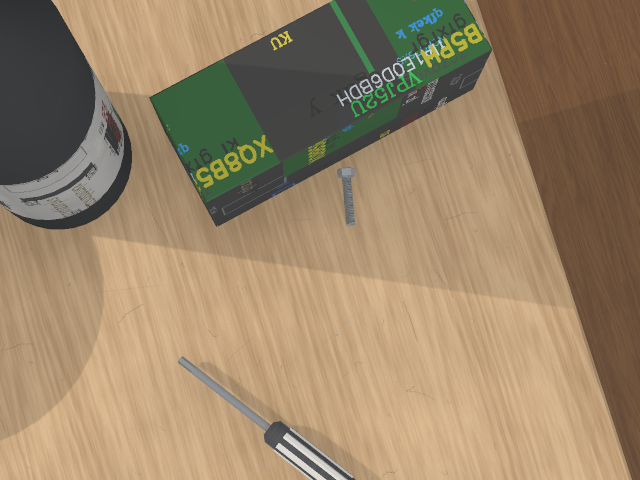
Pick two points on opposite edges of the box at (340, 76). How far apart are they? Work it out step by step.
Physical size ≈ 17.9 cm
Edge pixels: (182, 162), (468, 8)
Apparent size = √((468 − 182)² + (162 − 8)²) = 325 px
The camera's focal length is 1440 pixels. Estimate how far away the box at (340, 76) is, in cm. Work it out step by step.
Distance from the camera = focal length × physical size ÷ apparent size = 1440 × 17.9 ÷ 325 = 79.3 cm
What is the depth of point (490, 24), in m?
1.677
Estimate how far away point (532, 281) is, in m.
0.867
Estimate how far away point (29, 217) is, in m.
0.826
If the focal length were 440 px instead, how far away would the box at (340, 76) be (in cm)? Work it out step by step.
Distance from the camera = focal length × physical size ÷ apparent size = 440 × 17.9 ÷ 325 = 24.2 cm
